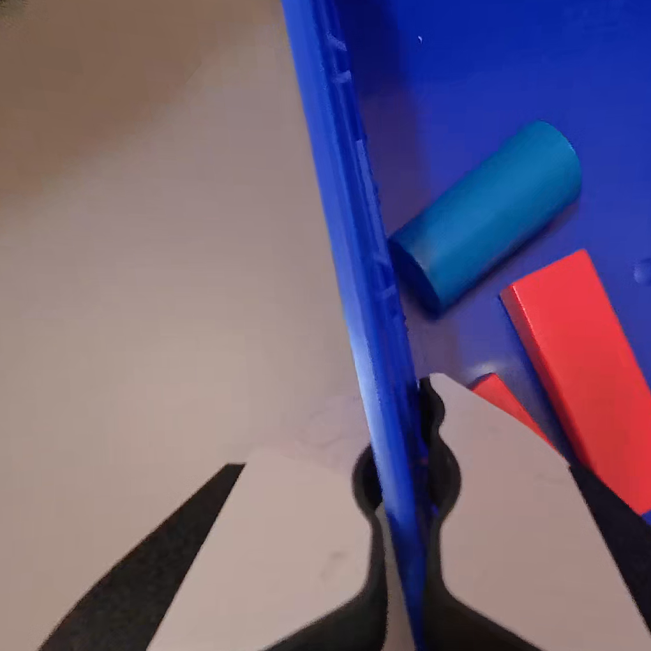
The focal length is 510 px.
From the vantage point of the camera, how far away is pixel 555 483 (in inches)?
3.17

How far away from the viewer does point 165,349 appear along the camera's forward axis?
199mm

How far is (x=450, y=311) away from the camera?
0.183 meters

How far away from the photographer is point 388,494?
0.087 metres

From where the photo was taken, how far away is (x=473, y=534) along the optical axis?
0.072 metres

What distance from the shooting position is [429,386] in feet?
0.375

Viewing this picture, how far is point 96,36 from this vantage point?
0.220m
